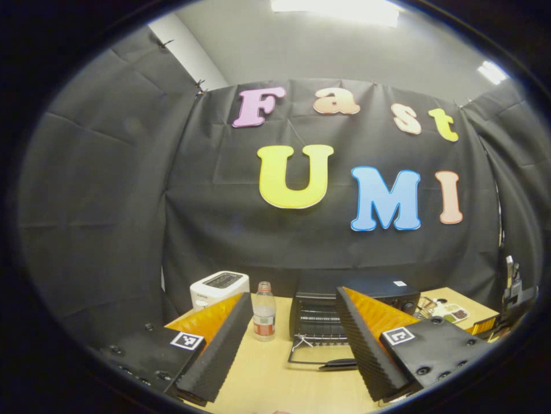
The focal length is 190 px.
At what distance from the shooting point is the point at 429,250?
0.645 metres

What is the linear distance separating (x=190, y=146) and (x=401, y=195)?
1142 millimetres

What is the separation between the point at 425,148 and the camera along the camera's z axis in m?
0.731

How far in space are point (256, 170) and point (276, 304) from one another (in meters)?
0.697

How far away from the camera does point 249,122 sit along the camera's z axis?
0.940m

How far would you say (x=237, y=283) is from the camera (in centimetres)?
55.6

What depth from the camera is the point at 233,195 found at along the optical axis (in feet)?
2.759

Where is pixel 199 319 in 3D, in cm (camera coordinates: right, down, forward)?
(-5.1, 8.2, 9.1)

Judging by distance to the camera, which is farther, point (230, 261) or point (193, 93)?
point (193, 93)

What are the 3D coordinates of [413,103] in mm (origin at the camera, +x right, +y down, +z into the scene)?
(928, -824, 790)

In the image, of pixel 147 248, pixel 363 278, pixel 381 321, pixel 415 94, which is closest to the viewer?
pixel 381 321

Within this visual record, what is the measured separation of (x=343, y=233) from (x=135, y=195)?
3.130 ft

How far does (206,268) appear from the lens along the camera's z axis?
828 millimetres

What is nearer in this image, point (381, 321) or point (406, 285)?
point (381, 321)

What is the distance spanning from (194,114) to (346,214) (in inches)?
44.38

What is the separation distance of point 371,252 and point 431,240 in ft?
1.163

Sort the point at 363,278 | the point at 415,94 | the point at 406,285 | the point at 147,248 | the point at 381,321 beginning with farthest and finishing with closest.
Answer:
the point at 415,94 → the point at 147,248 → the point at 363,278 → the point at 406,285 → the point at 381,321

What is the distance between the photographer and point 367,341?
59mm

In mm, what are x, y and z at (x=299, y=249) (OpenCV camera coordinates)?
(102, 208, 773)

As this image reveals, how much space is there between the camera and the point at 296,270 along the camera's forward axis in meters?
0.761

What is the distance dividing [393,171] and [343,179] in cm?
27.4

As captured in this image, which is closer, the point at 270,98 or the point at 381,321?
the point at 381,321

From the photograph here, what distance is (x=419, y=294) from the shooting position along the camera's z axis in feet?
1.070
